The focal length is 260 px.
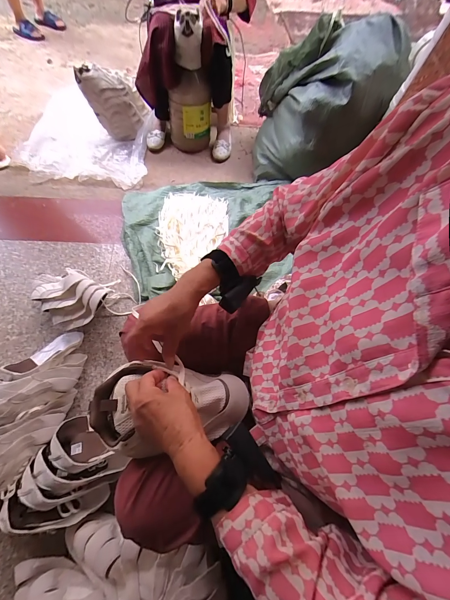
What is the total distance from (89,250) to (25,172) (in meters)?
0.611

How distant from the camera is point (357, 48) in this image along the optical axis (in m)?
0.866

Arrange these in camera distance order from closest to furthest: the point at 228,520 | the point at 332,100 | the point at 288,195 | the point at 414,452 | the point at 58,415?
the point at 414,452 → the point at 228,520 → the point at 288,195 → the point at 58,415 → the point at 332,100

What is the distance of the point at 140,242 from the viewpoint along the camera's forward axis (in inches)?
39.37

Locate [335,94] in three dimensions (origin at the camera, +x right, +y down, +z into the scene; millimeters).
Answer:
(367, -692, 920)

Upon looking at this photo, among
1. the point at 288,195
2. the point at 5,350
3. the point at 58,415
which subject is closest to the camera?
the point at 288,195

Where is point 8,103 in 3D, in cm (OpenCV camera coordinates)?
(-127.9, -115.4, 149.6)

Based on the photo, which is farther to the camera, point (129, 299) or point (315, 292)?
point (129, 299)

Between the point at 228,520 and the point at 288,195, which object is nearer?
the point at 228,520

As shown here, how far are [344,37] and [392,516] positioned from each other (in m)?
1.263

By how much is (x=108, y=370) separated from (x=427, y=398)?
82.8 centimetres

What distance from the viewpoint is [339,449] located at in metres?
0.237

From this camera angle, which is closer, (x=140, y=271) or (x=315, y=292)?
(x=315, y=292)

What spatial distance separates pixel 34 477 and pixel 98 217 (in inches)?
35.17

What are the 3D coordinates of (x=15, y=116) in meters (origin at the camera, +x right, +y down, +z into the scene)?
(-1.203, -1.043, 1.451)

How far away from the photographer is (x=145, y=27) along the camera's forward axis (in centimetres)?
154.0

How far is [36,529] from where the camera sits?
560 mm

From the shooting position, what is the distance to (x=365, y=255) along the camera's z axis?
242mm

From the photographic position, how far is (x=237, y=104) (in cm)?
173.9

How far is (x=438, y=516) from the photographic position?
172 millimetres

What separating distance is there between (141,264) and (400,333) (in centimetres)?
90.9

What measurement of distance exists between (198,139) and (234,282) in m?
1.306

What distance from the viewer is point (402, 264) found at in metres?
0.207
